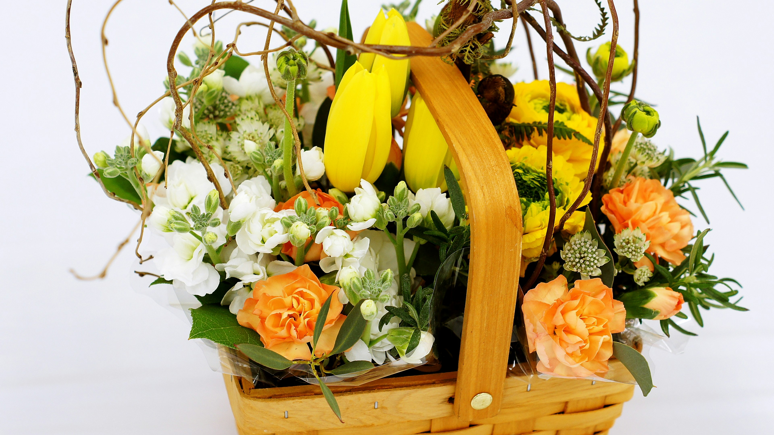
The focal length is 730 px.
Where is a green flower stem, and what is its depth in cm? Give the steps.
Location: (289, 139)
Edge pixels: (289, 197), (292, 79)
Size in pixels = √((292 − 289)² + (197 − 79)²) = 118 px
Physical size ≈ 5.9 cm
Distance from the camera = focal length × physical size / size in pixels = 730 × 5.9 / 118 = 36.5 cm
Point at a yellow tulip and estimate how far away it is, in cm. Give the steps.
Location: (358, 128)
Edge pixels: (348, 190), (367, 69)
Size in pixels = √((367 − 348)² + (190 − 69)²) = 122 px
Physical size ≈ 6.3 cm
Distance from the camera = focal length × physical size / size in pixels = 730 × 6.3 / 122 = 37.7 cm
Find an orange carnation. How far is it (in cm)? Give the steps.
Location: (292, 313)
Edge pixels: (244, 306), (343, 321)
Size in pixels = √((343 − 244)² + (321 − 306)²) = 100 px
Physical size ≈ 4.9 cm
Distance from the camera = focal length × physical size / size in pixels = 730 × 4.9 / 100 = 35.8 cm
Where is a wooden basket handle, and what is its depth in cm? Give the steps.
Location: (484, 227)
Edge pixels: (419, 25), (497, 412)
Size in pixels = √((497 − 419)² + (412 − 25)²) = 395 px
Physical size ≈ 18.9 cm
Distance from the camera = focal length × physical size / size in pixels = 730 × 18.9 / 395 = 34.9 cm
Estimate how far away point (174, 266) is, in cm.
36.3
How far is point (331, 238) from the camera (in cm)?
35.0
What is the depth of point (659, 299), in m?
0.384
